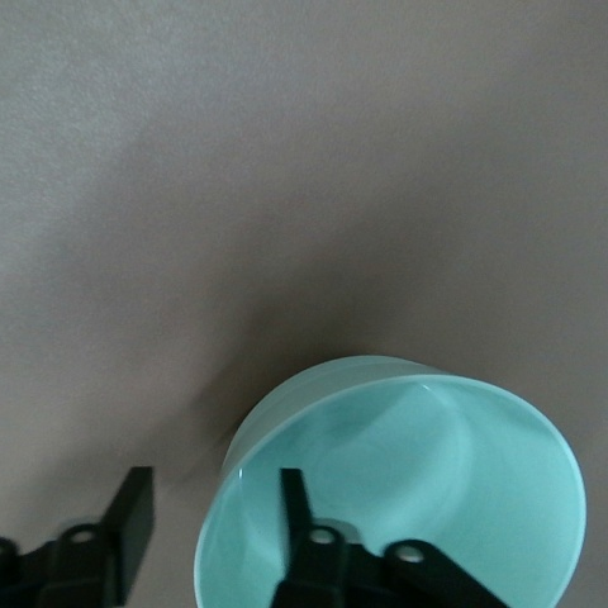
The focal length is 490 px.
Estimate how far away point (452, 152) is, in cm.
15.1
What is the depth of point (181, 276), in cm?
15.4
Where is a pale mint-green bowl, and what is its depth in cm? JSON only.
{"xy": [411, 450], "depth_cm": 18.5}
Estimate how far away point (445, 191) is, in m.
0.154
